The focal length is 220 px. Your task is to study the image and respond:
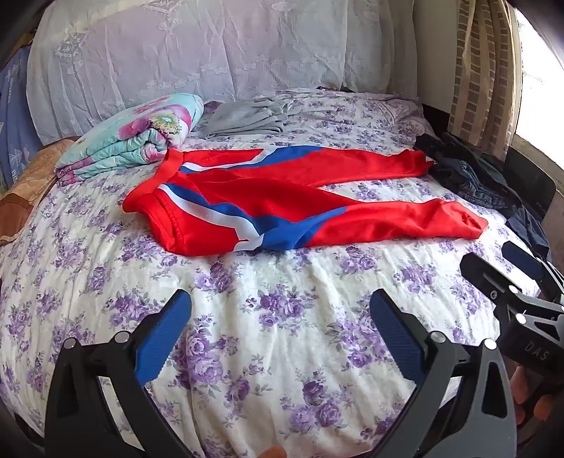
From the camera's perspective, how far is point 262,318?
0.184 meters

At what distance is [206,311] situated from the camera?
0.602 ft

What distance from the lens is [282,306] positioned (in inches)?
7.73

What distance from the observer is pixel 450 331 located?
0.155 metres

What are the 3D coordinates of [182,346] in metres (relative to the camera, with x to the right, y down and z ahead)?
(-0.084, 0.098, 0.153)

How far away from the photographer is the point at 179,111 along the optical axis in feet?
1.638

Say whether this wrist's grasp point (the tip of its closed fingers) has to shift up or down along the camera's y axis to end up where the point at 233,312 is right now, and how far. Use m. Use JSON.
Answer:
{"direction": "down", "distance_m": 0.039}

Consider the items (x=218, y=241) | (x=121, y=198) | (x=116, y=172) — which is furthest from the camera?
(x=116, y=172)

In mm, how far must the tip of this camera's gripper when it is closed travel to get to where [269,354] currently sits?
72

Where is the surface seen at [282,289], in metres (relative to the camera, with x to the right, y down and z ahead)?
(0.003, 0.058, 0.212)

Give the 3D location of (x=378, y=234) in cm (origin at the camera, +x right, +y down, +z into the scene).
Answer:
(12.5, 0.3, 25.6)

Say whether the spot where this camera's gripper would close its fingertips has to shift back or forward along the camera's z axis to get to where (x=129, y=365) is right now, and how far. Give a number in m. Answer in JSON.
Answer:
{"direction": "back", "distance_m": 0.082}

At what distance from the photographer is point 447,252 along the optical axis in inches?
9.59

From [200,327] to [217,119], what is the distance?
2.096 feet

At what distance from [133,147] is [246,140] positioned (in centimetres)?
31.5

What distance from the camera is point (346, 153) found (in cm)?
47.9

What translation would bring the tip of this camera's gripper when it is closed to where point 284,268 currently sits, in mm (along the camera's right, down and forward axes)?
(5, 5, 102)

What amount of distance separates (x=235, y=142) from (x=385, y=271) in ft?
1.569

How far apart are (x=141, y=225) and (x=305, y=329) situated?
9.94 inches

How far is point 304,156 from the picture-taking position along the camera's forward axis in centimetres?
45.7

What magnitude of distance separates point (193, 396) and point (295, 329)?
0.106 meters

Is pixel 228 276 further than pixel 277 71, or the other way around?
pixel 277 71

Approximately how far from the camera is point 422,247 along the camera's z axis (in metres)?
0.248

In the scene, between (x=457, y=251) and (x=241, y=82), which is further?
(x=241, y=82)

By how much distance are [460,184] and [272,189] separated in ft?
1.468

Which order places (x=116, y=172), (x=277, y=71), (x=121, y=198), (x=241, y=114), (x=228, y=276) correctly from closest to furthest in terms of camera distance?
(x=228, y=276) → (x=121, y=198) → (x=116, y=172) → (x=241, y=114) → (x=277, y=71)
